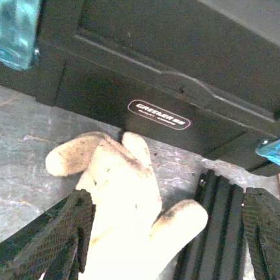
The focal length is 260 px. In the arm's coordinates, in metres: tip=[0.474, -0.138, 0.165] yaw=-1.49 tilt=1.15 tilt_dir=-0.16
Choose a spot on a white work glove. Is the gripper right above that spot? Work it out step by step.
White work glove: at (120, 213)
Spot straight below the gripper: (86, 267)
Error right in the image: about 0.012 m
Error up in the image: about 0.032 m
Image right, in the arm's axes = (cos(yaw), sin(yaw)) = (cos(-1.49), sin(-1.49)) = (0.081, -0.997)
Image up, in the arm's axes = (-sin(yaw), cos(yaw)) = (0.997, 0.081)
Move = error right * image right + error up * image up = 0.012 * (0.081, -0.997) + 0.032 * (0.997, 0.081) = (0.033, -0.009) m
Target = tip + move = (0.474, -0.138) + (0.033, -0.009) = (0.507, -0.147) m
Distance to move = sqrt(0.033^2 + (-0.009)^2) = 0.034 m
Lined up (within 0.02 m)? 0.034 >= 0.02, so no
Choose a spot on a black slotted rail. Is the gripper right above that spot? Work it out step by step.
Black slotted rail: at (219, 233)
Spot straight below the gripper: (86, 267)
Error right in the image: about 0.115 m
Error up in the image: about 0.034 m
Image right, in the arm's axes = (cos(yaw), sin(yaw)) = (cos(-1.49), sin(-1.49)) = (0.081, -0.997)
Image up, in the arm's axes = (-sin(yaw), cos(yaw)) = (0.997, 0.081)
Move = error right * image right + error up * image up = 0.115 * (0.081, -0.997) + 0.034 * (0.997, 0.081) = (0.043, -0.112) m
Target = tip + move = (0.474, -0.138) + (0.043, -0.112) = (0.517, -0.250) m
Distance to move = sqrt(0.043^2 + (-0.112)^2) = 0.120 m
Lined up (within 0.02 m)? 0.120 >= 0.02, so no
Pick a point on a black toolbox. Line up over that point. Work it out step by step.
Black toolbox: at (206, 48)
Spot straight below the gripper: (86, 267)
Error right in the image: about 0.031 m
Error up in the image: about 0.124 m
Image right, in the arm's axes = (cos(yaw), sin(yaw)) = (cos(-1.49), sin(-1.49)) = (0.081, -0.997)
Image up, in the arm's axes = (-sin(yaw), cos(yaw)) = (0.997, 0.081)
Move = error right * image right + error up * image up = 0.031 * (0.081, -0.997) + 0.124 * (0.997, 0.081) = (0.126, -0.021) m
Target = tip + move = (0.474, -0.138) + (0.126, -0.021) = (0.600, -0.159) m
Distance to move = sqrt(0.126^2 + (-0.021)^2) = 0.128 m
Lined up to begin with (within 0.02 m)? 0.128 >= 0.02, so no
